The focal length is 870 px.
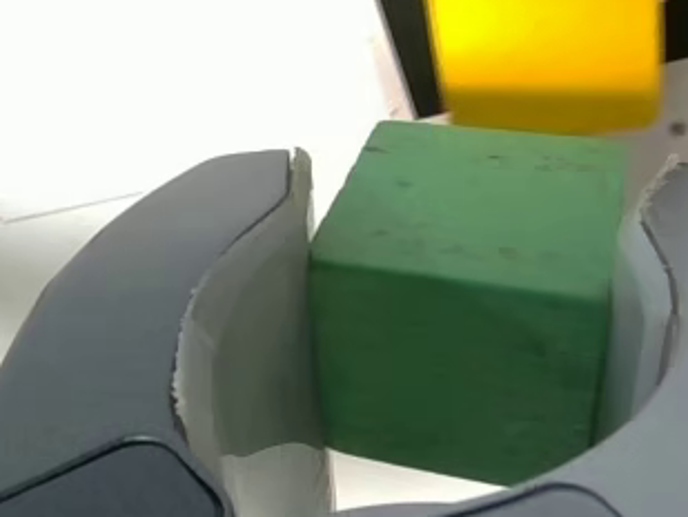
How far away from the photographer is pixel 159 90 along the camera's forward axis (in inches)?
10.73

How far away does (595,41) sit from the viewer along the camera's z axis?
0.516ft

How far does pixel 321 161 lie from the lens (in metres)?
0.280

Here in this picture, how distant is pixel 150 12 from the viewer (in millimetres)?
257

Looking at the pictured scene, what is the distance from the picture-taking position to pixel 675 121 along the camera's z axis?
0.827 feet

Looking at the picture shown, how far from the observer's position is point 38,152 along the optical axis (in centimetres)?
29.5

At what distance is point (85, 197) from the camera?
11.94 inches

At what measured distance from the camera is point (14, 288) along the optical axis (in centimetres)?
33.7

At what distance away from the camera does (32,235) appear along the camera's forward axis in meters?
0.318
